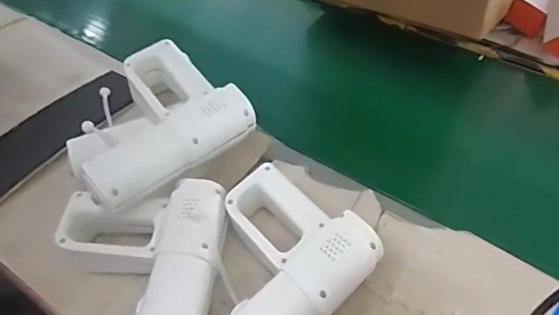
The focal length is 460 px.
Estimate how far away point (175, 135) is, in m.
0.547
